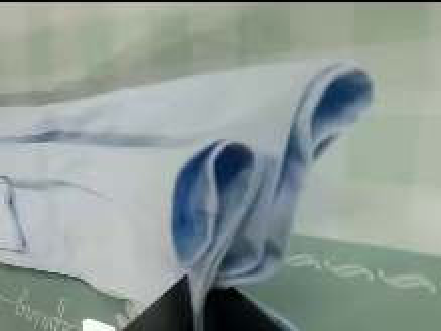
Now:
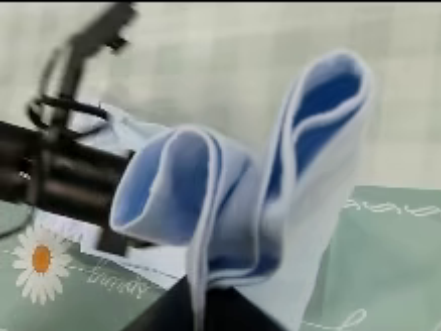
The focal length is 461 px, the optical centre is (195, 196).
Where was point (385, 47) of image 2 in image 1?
[280, 47]
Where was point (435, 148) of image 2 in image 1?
[351, 191]
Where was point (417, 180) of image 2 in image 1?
[333, 232]
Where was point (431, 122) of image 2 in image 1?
[344, 155]
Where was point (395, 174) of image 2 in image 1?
[307, 222]
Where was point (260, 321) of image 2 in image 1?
on the gripper
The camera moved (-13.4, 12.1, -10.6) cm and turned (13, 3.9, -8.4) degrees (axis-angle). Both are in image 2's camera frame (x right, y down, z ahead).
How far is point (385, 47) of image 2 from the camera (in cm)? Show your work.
Same point in image 1: (280, 47)
Lens distortion: small
With the camera's turn undone = (280, 47) rotated by (-13, -3.9, 8.4) degrees = (257, 168)
Disparity in x = 257 - 385 = -128 px
Pixels from centre = 257 - 195 = 62 px
Depth = (focal length * move right - pixels from centre * move ahead) / disparity = (461 * (-13.4) - 62 * (-10.6)) / (-128) = (-6177.4 - (-657.2)) / (-128) = -5520.2 / (-128) = 43.1 cm
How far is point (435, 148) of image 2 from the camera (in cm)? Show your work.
Same point in image 1: (351, 191)
Lens distortion: small
With the camera's turn undone = (351, 191) rotated by (-13, -3.9, 8.4) degrees = (312, 317)
Disparity in y = 317 - 148 = 169 px
Pixels from centre = 317 - 196 = 121 px
Depth = (focal length * move down - pixels from centre * move ahead) / disparity = (461 * 12.1 - 121 * (-10.6)) / 169 = (5578.1 - (-1282.6)) / 169 = 6860.7 / 169 = 40.6 cm
